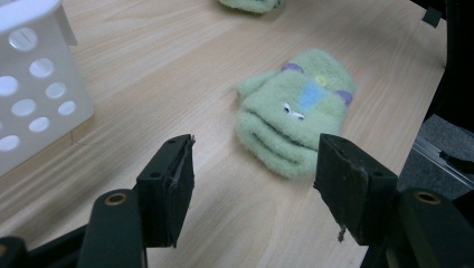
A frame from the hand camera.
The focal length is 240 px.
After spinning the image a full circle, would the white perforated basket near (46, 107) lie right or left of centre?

left

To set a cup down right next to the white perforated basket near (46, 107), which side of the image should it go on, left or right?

left

